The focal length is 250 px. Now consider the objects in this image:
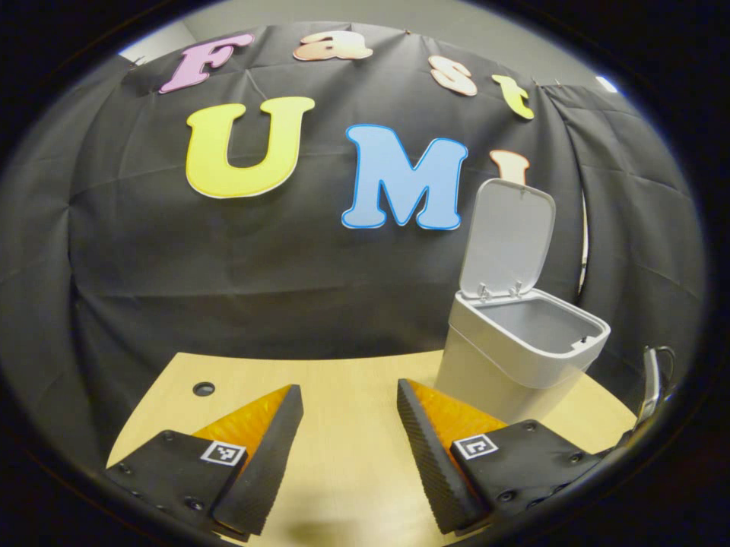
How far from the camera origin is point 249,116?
1.340 feet

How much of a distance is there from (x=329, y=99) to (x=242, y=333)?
702 millimetres

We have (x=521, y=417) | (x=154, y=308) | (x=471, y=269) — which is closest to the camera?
(x=521, y=417)

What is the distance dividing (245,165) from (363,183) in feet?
0.887

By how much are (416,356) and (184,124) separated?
878 millimetres

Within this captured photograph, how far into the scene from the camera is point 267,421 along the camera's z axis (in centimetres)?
8.3

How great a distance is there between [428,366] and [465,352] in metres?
0.248

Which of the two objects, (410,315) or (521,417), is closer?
(521,417)

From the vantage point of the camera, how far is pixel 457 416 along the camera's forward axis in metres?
0.085

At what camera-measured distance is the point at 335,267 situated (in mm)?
567

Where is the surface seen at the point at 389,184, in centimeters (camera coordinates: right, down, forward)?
(6.0, -23.1, 52.5)

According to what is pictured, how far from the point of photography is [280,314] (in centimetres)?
55.2

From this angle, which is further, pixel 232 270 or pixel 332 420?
pixel 232 270

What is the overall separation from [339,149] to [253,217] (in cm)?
26.5

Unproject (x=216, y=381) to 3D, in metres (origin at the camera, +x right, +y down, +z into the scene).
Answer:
(-0.304, 0.257, 0.389)

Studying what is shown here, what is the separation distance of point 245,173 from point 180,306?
391 mm

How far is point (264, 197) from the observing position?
1.564 ft

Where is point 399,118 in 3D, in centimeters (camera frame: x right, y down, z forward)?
(9.8, -44.0, 48.8)

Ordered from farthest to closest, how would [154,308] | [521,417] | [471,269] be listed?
[154,308]
[471,269]
[521,417]

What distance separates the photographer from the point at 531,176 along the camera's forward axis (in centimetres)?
61.0

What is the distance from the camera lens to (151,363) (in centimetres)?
45.6

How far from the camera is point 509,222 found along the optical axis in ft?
1.066
